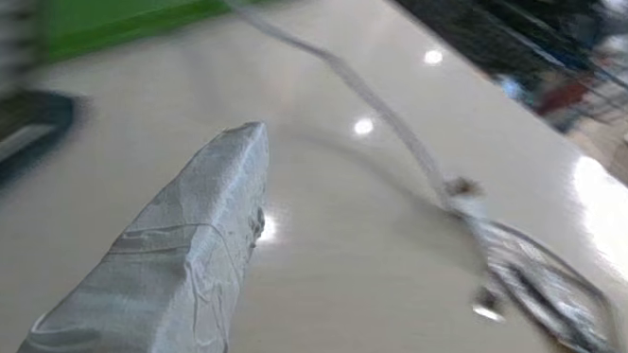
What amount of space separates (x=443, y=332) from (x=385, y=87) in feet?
0.943

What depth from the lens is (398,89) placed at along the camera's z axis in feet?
2.230

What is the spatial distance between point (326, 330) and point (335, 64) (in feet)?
1.017

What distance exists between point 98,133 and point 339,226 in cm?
20.5

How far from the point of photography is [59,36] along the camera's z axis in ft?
1.765

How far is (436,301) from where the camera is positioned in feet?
1.712

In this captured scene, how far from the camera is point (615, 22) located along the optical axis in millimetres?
954

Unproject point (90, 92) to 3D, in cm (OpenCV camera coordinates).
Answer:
(-17.9, -6.9, 53.7)

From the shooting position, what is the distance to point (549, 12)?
1.073 m

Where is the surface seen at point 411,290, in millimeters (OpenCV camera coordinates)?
(85, 98, 521)

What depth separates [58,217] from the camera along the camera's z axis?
0.457m

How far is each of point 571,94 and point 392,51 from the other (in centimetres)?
54.7

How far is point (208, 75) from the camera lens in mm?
597

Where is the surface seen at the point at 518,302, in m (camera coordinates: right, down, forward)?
(0.192, 0.118, 0.550)

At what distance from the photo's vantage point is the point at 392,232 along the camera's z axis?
1.817ft

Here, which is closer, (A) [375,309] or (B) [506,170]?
(A) [375,309]

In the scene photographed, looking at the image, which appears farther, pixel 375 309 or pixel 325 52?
pixel 325 52

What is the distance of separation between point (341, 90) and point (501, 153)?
196 millimetres

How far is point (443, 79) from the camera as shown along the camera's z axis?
720 mm

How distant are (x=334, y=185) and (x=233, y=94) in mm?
129
